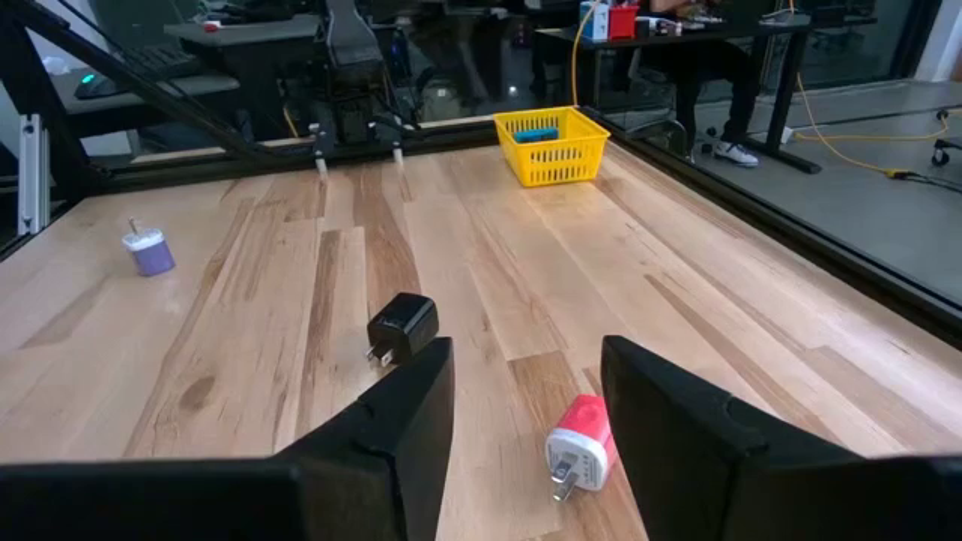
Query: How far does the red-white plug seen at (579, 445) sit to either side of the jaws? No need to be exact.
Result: Right 3 centimeters
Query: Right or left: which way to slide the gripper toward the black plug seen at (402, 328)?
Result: Left
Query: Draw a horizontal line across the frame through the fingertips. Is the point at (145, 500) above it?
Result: Nope
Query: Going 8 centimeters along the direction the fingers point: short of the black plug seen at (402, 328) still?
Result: Yep
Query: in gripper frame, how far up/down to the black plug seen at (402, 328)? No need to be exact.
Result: Down 9 centimeters
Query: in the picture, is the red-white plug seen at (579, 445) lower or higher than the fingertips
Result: Lower
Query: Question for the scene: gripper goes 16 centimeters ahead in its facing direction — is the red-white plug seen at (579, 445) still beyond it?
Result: Nope
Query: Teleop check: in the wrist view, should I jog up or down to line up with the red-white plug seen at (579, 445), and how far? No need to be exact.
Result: Down 10 centimeters
